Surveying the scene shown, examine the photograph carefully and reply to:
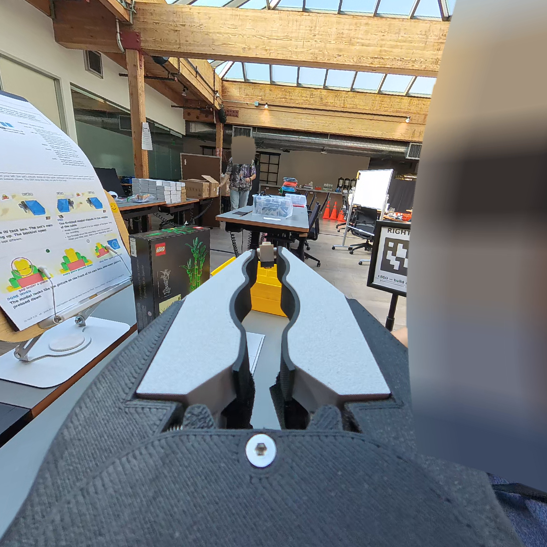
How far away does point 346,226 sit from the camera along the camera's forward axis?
4.953 m

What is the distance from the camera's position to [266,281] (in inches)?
38.49

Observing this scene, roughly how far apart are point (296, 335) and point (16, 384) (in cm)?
62.5

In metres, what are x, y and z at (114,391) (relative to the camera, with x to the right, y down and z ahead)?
(-0.041, 0.031, 0.064)

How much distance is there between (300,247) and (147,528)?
2.284 meters

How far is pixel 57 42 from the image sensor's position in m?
4.001

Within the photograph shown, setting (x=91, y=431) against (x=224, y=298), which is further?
(x=224, y=298)

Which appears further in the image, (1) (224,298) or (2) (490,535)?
(1) (224,298)

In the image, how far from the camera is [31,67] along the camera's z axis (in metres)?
3.765

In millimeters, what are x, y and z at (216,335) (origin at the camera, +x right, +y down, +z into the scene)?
(-18, 20, 81)

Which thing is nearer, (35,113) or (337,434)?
(337,434)

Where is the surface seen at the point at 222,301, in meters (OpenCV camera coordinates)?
(-0.019, 0.011, 0.094)

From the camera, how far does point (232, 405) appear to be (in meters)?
0.457

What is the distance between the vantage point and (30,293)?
0.396 metres

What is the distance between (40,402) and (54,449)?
0.542 metres

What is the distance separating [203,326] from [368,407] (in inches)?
2.10

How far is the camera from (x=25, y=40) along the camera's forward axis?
140.69 inches

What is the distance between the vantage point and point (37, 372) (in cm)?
47.5

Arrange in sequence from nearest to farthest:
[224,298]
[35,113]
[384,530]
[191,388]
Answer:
[384,530], [191,388], [224,298], [35,113]

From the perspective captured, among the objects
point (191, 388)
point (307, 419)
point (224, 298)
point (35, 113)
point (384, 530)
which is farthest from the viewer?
point (35, 113)

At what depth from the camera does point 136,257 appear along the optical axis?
51.6 cm

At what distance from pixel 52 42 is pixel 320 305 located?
6.346 m

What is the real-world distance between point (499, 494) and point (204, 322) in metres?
0.433
